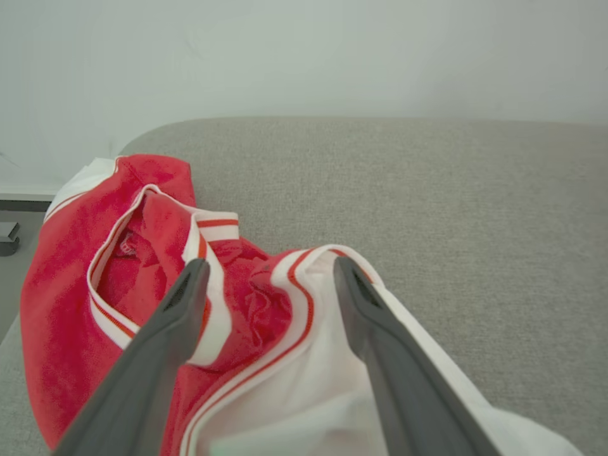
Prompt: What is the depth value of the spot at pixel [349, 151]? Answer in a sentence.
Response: That's 266 millimeters.

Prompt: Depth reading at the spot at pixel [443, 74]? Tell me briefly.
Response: 442 millimeters.

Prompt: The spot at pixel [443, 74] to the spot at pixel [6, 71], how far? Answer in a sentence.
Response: I get 706 millimeters.

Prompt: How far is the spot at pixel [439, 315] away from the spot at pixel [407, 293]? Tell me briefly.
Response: Approximately 19 millimeters.

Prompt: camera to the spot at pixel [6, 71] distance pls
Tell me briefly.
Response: Approximately 455 millimeters.

